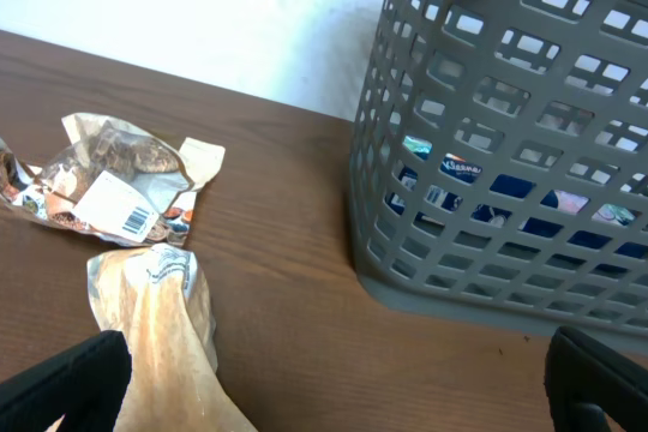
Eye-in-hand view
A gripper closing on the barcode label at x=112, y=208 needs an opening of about 1.9 in.
